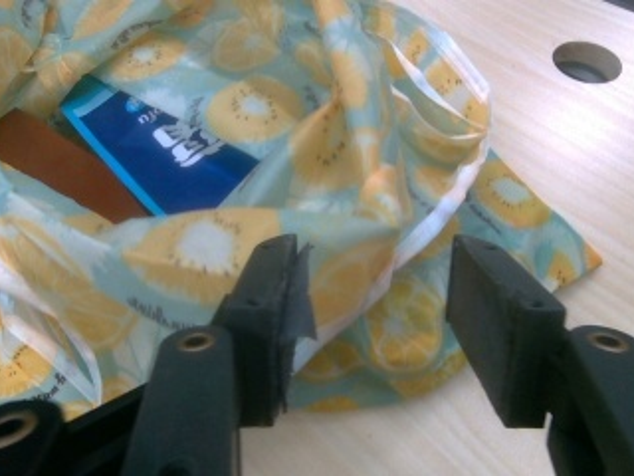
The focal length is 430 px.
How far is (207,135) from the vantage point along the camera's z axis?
8.80 inches

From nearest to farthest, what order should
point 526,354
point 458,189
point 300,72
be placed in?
1. point 526,354
2. point 458,189
3. point 300,72

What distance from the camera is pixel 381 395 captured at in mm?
200

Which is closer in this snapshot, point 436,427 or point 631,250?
point 436,427

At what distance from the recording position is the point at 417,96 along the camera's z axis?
21.3cm

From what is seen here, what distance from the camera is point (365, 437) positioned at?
19.8 centimetres

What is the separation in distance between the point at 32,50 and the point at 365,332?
10.10 inches

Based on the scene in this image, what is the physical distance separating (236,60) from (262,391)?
0.709 ft

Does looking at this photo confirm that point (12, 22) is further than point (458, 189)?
Yes

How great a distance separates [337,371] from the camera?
189 mm

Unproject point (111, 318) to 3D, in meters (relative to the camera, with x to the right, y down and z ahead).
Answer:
(-0.065, 0.026, 0.140)

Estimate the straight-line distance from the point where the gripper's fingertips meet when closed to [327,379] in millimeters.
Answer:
97

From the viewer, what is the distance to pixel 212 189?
21.3cm

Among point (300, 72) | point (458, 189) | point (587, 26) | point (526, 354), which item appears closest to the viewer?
point (526, 354)

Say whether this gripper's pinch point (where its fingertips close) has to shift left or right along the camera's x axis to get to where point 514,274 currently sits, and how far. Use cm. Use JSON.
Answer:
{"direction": "right", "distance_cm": 2.4}

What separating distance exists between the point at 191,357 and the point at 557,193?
26.1 cm

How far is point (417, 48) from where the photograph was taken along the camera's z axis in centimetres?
22.7

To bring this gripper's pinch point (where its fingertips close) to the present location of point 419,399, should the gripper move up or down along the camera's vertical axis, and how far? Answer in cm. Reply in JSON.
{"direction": "down", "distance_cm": 7.1}

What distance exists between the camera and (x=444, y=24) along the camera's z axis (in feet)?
1.164

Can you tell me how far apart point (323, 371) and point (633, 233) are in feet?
0.652

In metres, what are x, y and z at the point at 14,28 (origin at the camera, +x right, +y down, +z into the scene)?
(-0.170, -0.118, 0.248)

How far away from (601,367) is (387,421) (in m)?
0.156

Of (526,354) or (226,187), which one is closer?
(526,354)

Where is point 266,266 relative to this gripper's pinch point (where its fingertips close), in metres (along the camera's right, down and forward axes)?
(-0.023, -0.001, -0.026)

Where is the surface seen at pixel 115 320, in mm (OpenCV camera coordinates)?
(-64, 26, 140)

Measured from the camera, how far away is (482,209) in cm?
21.6

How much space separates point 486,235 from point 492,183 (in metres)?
0.035
